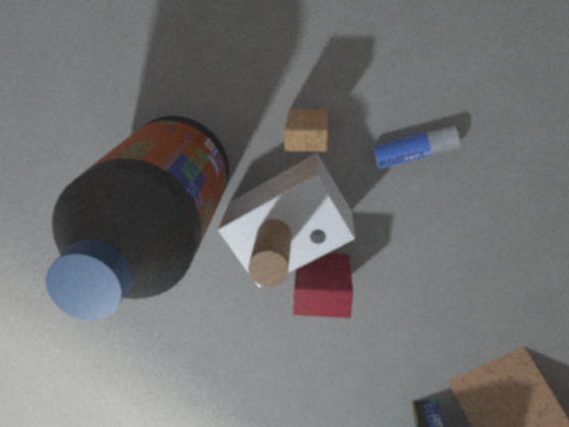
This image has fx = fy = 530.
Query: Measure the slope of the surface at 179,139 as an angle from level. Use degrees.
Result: about 90°
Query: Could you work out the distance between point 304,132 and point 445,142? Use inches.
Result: about 4 inches
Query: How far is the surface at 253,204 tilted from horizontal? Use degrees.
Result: about 89°
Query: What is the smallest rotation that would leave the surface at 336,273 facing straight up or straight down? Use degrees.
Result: about 90°
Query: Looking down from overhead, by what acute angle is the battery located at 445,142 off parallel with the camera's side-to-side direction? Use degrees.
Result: about 16°
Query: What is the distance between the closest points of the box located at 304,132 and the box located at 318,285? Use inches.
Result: about 3 inches
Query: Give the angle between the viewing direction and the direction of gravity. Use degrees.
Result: about 23°
